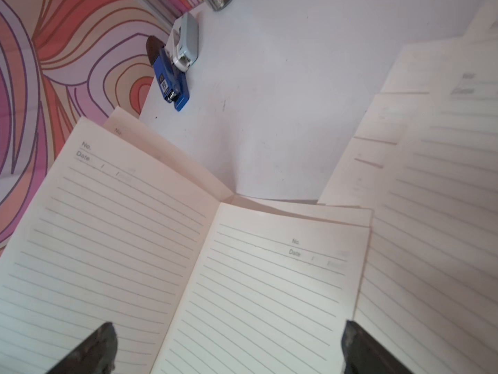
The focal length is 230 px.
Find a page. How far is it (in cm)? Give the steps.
Pixel: (99, 257)
Endpoints: (5, 249), (164, 333)
Size in pixels = sqrt((164 - 5)^2 + (333 - 249)^2) = 180 px
Physical size: about 15.2 cm
Distance = focal length * physical size / size in pixels = 230 * 15.2 / 180 = 19.4 cm
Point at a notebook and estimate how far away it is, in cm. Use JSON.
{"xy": [224, 287], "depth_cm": 22.8}
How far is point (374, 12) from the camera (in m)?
0.20
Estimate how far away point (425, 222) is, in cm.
13.7
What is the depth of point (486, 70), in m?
0.14
